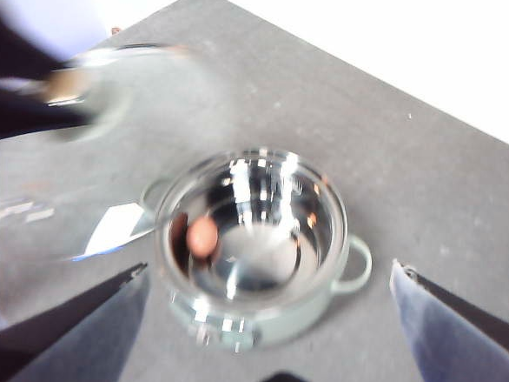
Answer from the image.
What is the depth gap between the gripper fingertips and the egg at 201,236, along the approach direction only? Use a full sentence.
Counting only the direction the gripper points, the egg at 201,236 is ahead of the jaw tips by 35.0 cm.

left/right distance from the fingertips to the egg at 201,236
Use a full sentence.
The lateral move that lines the hand up with the egg at 201,236 is 10.1 cm left.

